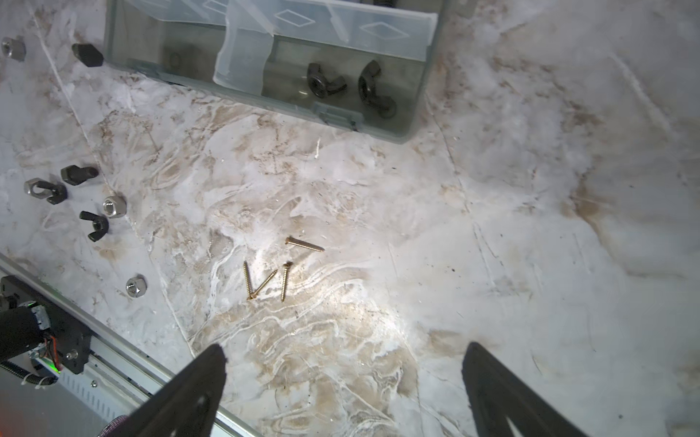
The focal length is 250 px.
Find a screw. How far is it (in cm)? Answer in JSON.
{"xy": [290, 240], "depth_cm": 24.6}
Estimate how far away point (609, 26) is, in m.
0.166
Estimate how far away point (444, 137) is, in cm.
20.1
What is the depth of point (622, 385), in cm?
18.1
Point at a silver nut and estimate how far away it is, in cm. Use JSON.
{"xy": [115, 204], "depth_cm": 30.1}
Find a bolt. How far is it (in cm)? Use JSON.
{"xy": [246, 274], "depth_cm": 26.5}
